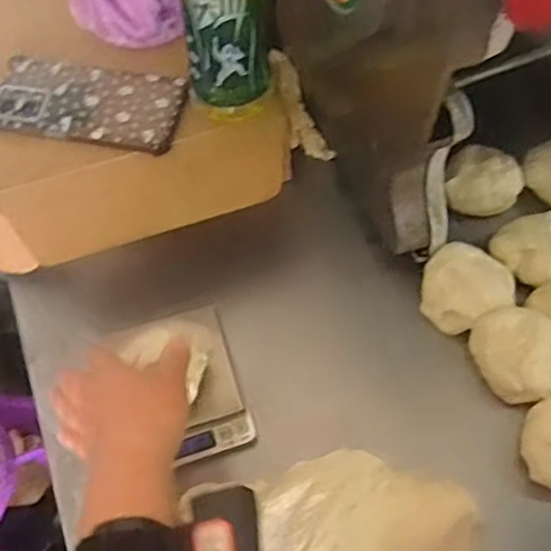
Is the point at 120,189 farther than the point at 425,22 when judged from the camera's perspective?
Yes

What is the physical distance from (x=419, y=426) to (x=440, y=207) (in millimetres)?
285

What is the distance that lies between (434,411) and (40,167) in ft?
1.52

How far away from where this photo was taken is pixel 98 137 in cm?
59.1

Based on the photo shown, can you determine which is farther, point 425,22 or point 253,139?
point 253,139

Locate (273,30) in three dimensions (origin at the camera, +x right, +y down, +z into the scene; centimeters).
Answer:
(-0.2, -21.7, 63.2)

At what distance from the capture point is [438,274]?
571 mm

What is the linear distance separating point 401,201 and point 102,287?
0.29 metres

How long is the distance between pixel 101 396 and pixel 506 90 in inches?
20.95

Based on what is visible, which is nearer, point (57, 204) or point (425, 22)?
point (425, 22)

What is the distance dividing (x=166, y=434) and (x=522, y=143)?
528 mm

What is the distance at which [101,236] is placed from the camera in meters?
0.57

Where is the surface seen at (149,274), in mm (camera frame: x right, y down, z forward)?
(-121, -1, 676)

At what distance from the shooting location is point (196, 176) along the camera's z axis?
56.1cm

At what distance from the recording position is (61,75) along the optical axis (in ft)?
2.04

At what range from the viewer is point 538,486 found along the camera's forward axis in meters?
0.50

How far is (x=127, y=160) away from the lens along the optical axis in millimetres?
575

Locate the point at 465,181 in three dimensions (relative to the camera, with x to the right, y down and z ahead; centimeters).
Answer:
(16.8, -8.3, 62.1)

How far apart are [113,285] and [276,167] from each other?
0.20 meters

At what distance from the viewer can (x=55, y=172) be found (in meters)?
0.58

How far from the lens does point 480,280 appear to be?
0.57 m
